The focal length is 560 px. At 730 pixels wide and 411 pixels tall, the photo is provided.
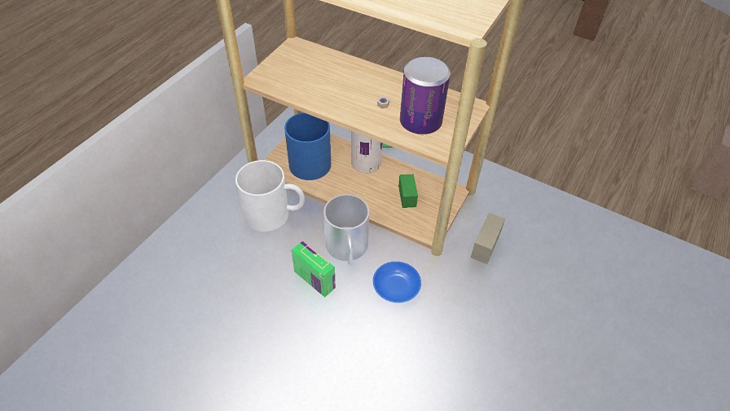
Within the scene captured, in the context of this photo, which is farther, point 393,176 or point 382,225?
point 393,176

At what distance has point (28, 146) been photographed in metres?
2.287

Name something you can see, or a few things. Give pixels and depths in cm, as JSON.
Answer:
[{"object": "mug", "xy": [346, 217], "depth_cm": 110.4}, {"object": "block", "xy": [407, 191], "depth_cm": 113.4}, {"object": "box", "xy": [314, 268], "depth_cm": 98.2}, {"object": "can", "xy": [424, 95], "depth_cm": 88.9}]

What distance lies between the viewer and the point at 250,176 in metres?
1.113

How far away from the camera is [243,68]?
1.437 m

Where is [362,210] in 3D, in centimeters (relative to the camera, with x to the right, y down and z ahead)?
(-0.5, 1.0, 106.8)

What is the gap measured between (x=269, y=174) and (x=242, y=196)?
0.285ft

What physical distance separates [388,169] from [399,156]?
5.9 cm

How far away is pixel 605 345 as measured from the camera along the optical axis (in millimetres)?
976

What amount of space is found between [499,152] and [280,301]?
5.009 ft

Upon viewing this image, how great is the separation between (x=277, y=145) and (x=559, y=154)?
1.451 metres

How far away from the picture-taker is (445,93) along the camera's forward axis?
0.906 meters

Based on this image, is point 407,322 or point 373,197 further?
point 373,197

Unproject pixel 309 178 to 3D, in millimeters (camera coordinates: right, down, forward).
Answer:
(-118, -58, 1192)

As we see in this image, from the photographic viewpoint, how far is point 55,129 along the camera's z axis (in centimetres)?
235.5

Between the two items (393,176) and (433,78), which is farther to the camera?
(393,176)

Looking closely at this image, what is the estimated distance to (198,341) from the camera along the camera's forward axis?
3.171 feet

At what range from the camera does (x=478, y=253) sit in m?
1.068
